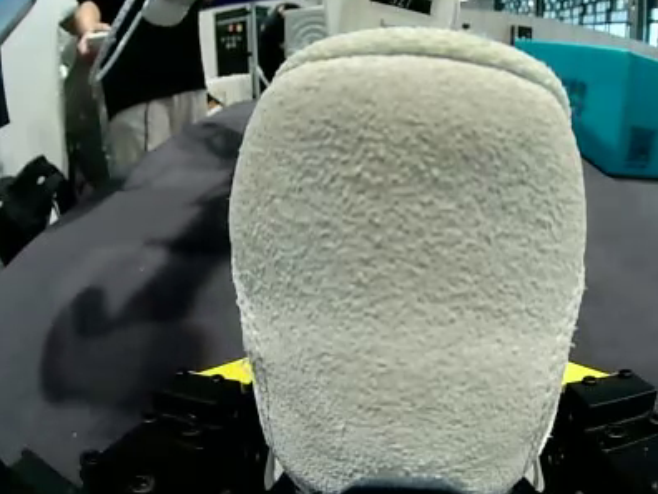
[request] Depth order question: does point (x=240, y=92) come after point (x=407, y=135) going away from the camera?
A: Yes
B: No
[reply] A
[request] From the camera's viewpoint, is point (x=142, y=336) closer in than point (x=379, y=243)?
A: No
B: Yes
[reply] A
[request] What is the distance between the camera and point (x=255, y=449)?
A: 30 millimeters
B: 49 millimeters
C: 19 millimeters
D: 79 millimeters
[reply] D
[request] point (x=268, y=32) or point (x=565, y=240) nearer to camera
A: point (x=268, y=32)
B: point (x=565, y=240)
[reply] B
